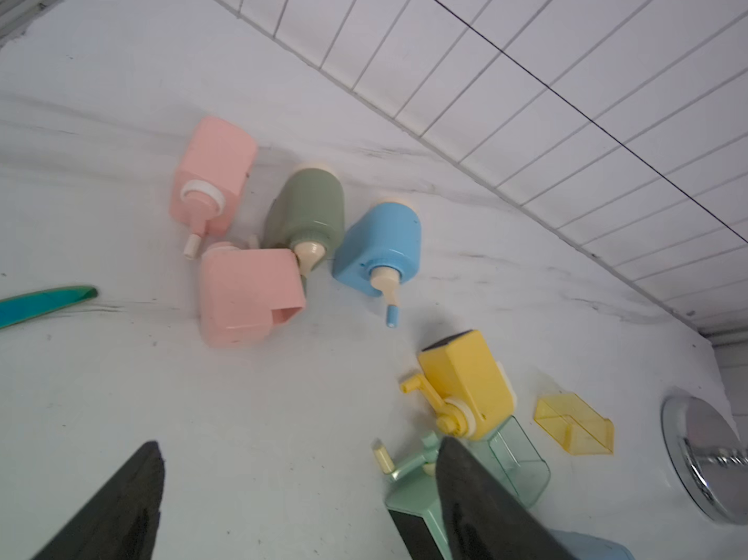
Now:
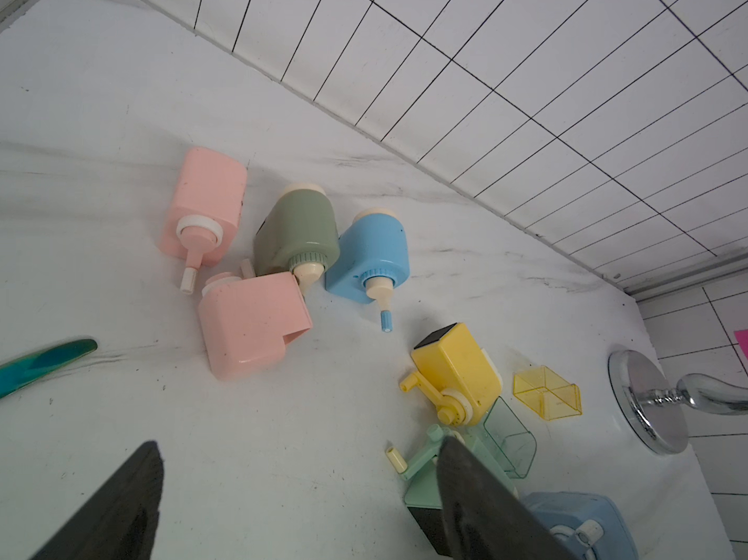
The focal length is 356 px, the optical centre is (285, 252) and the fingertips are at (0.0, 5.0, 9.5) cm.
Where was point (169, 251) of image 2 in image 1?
[177, 216]
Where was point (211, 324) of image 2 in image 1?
[204, 288]
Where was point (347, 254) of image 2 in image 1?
[357, 241]
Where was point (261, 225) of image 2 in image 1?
[273, 202]
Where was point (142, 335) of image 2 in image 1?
[141, 291]
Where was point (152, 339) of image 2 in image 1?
[150, 296]
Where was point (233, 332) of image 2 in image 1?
[220, 297]
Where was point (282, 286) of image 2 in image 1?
[278, 261]
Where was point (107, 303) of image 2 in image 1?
[113, 256]
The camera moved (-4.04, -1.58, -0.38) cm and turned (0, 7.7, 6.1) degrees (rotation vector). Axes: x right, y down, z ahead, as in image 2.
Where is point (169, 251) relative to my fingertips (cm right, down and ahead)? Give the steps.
Same point in image 1: (177, 216)
Lens distortion: small
Without the rotation = (177, 216) rotated by (0, -7.7, -6.1) degrees = (119, 229)
Disparity in x = 119 − 169 = -50 px
Pixels from centre = 119 − 285 = -166 px
Depth = (focal length × move right − pixels from centre × move ahead) ÷ disparity = (356 × (-4.04) − (-166) × (-0.38)) ÷ (-50) = (-1438.24 − 63.08) ÷ (-50) = -1501.32 ÷ (-50) = 30.0 cm
Right of the camera = (x − centre x) × depth ÷ focal length = (169 − 285) × 30.0 ÷ 356 = -9.8 cm
Down from the camera = (y − centre y) × depth ÷ focal length = (251 − 252) × 30.0 ÷ 356 = -0.1 cm
From the fingertips = (right, down, depth) − fingertips = (-9.8, -0.1, 30.0) − (0.0, 5.0, 9.5) = (-9.8, -5.1, 20.5) cm
Between the fingers? no
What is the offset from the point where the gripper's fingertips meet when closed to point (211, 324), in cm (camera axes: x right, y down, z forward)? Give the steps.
Same point in image 1: (204, 288)
Lens distortion: small
Without the rotation = (204, 288) rotated by (0, -7.7, -6.1) degrees = (156, 301)
Disparity in x = 156 − 211 = -55 px
Pixels from centre = 156 − 285 = -129 px
Depth = (focal length × move right − pixels from centre × move ahead) ÷ disparity = (356 × (-4.04) − (-129) × (-0.38)) ÷ (-55) = (-1438.24 − 49.02) ÷ (-55) = -1487.26 ÷ (-55) = 27.0 cm
Right of the camera ≈ -5.7 cm
Down from the camera ≈ 5.1 cm
From the fingertips = (right, down, depth) − fingertips = (-5.7, 5.1, 27.0) − (0.0, 5.0, 9.5) = (-5.7, 0.1, 17.5) cm
Between the fingers? no
